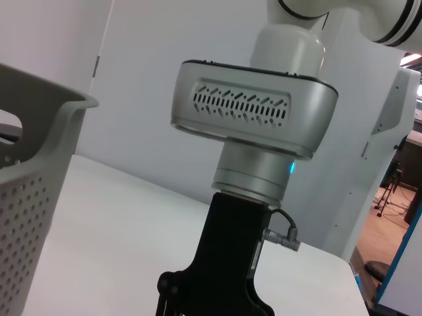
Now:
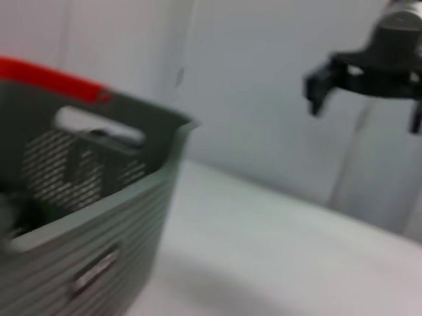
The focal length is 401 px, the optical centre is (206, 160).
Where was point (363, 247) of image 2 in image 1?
[296, 255]
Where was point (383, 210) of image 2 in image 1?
[314, 216]
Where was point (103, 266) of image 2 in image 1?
out of view
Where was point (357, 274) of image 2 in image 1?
[291, 286]
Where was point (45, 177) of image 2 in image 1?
out of view
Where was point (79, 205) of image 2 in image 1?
out of view
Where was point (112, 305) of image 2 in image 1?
out of view
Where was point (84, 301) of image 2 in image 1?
out of view
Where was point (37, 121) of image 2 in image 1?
out of view
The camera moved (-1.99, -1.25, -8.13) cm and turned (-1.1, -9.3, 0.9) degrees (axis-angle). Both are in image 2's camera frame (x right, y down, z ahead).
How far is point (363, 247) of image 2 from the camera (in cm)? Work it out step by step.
Same point in image 1: (296, 255)
Lens distortion: small
Corrected for the turn = (296, 255) rotated by (1.1, 9.3, -0.9) degrees = (369, 250)
Parallax in x = 369 - 363 = 6 px, too small to triangulate
Depth: about 74.0 cm
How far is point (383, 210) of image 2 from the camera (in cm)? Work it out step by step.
Same point in image 1: (314, 216)
Lens distortion: small
Corrected for the turn = (314, 216) rotated by (1.1, 9.3, -0.9) degrees = (388, 209)
Parallax in x = 388 - 383 = 5 px, too small to triangulate
Depth: about 99.6 cm
